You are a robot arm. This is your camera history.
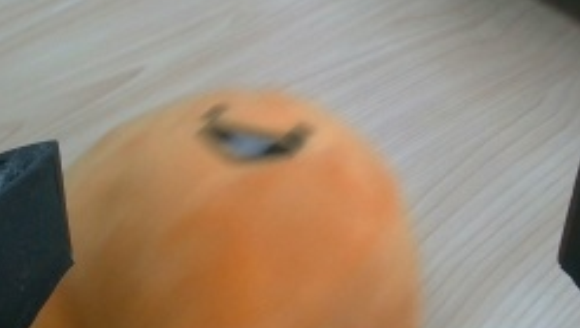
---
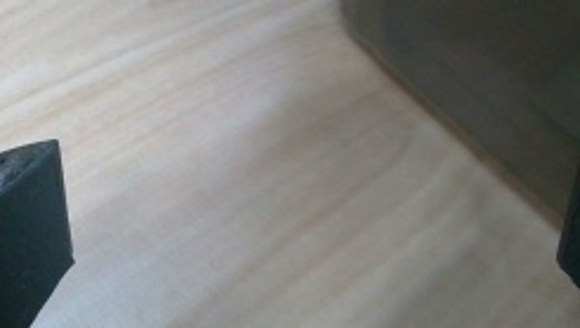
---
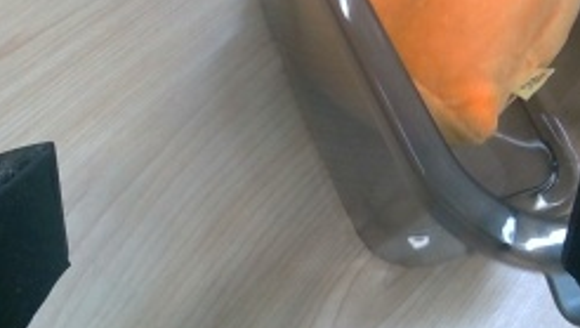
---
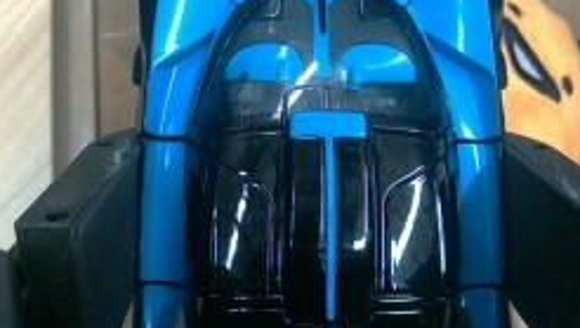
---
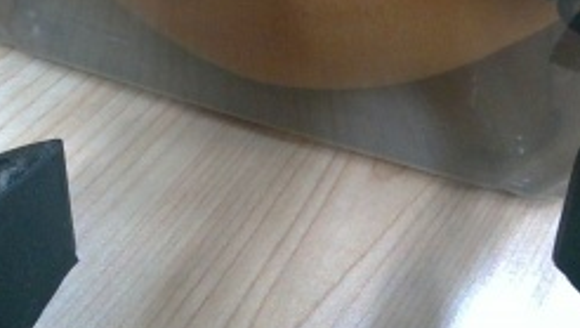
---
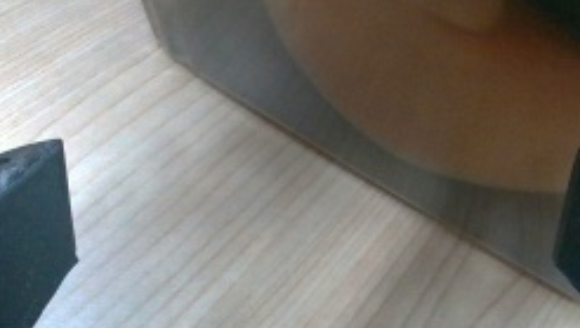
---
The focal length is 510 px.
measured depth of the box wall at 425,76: 101 mm
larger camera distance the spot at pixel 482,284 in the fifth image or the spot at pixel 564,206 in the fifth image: The spot at pixel 482,284 in the fifth image
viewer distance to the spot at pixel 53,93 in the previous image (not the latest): 142 mm
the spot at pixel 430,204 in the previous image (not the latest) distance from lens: 141 mm
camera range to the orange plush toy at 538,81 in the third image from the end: 161 mm
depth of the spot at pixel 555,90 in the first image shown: 303 mm
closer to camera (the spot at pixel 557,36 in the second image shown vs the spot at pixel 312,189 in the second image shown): The spot at pixel 312,189 in the second image shown
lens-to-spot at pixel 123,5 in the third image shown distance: 278 mm
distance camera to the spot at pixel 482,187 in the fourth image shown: 83 mm
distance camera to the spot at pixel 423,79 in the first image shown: 299 mm
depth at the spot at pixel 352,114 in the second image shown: 157 mm
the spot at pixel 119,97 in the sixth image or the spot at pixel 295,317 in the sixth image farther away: The spot at pixel 119,97 in the sixth image
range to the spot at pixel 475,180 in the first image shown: 262 mm
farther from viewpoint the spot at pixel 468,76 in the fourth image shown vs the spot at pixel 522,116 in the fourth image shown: The spot at pixel 522,116 in the fourth image shown
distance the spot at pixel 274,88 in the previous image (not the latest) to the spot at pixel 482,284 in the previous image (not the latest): 72 mm
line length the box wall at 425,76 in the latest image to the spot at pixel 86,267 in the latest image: 102 mm
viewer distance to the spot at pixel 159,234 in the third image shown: 236 mm
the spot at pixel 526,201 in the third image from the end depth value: 80 mm
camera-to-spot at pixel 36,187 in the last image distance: 79 mm
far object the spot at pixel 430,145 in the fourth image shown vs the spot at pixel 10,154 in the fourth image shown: The spot at pixel 10,154 in the fourth image shown
